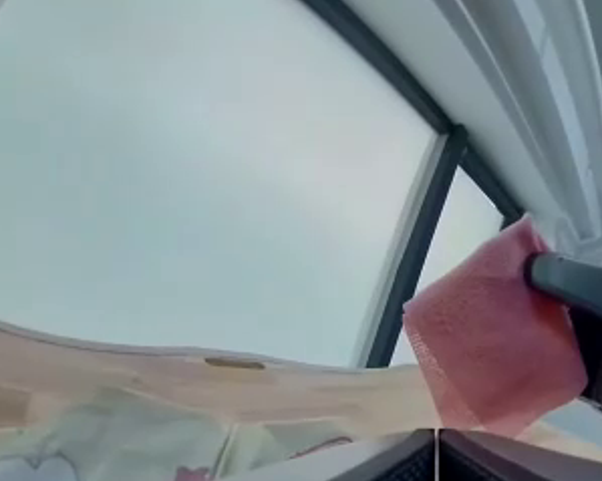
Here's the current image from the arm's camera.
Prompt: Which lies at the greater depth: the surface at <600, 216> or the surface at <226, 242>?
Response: surface at <600, 216>

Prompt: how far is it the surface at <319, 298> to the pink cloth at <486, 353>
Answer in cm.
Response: 96.5

